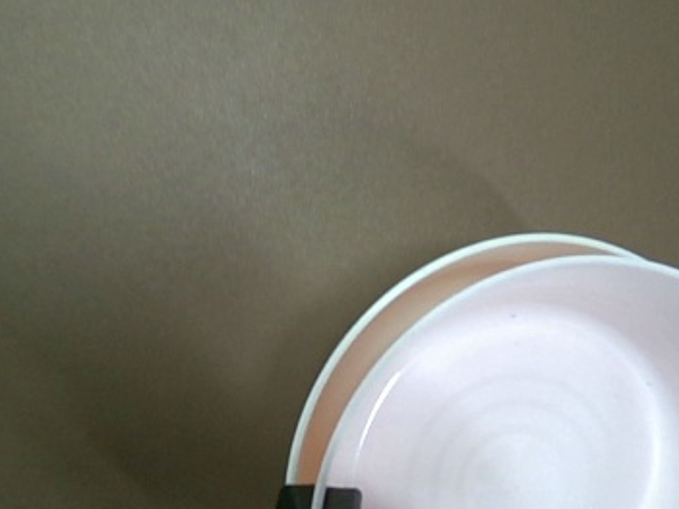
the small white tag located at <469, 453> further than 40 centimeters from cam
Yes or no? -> The camera can't see the small white tag from here.
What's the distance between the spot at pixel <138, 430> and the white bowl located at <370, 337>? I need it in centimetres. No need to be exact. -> 6 centimeters
